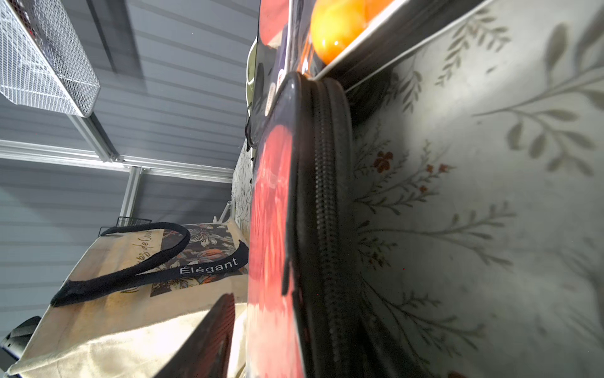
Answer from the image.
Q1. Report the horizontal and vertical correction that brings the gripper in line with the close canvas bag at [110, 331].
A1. left by 20 cm; down by 15 cm

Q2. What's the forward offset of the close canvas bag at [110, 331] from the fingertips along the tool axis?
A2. 8 cm

